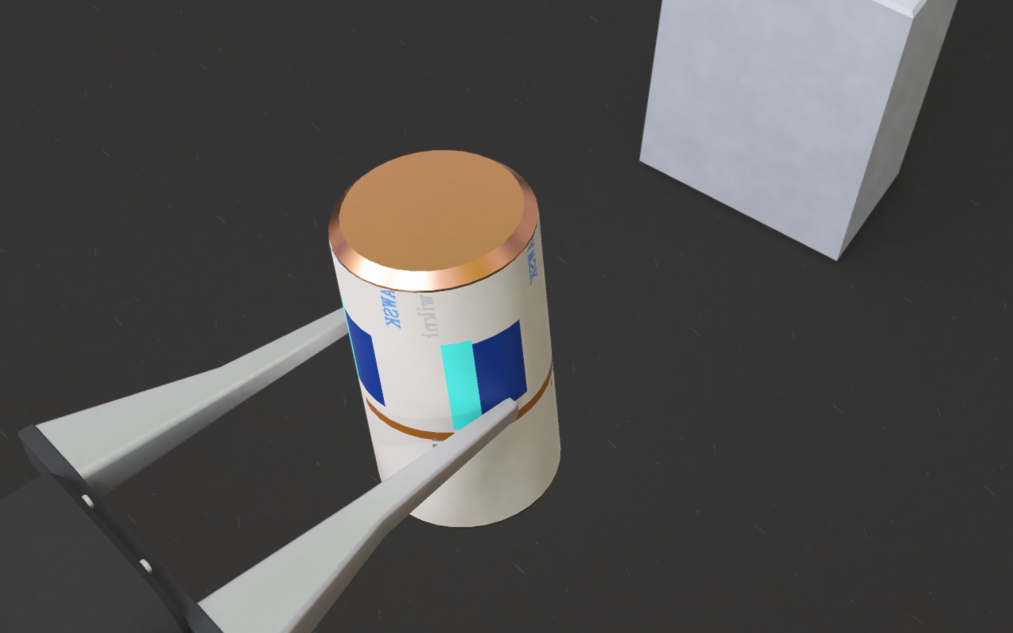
Prompt: How far into the scene is the can near x=450, y=325, counting from the camera? Reply in plain English.
Response: Its depth is about 493 mm.

Prompt: For the spot at x=182, y=610 and the spot at x=184, y=194, whose distance to the camera is larger? Reply in plain English.
Response: That would be the spot at x=184, y=194.

Prompt: Okay, the spot at x=568, y=439 versus the spot at x=1000, y=24: which one's closer to the camera? Reply in plain English.
Response: The spot at x=568, y=439, it seems.

Prompt: Depth estimate for the spot at x=11, y=202, please. Reply in plain English.
Response: The camera is 1684 mm from the spot at x=11, y=202.

Prompt: is the spot at x=490, y=505 further away than 200 mm from cam
Reply YES or NO.
Response: YES.

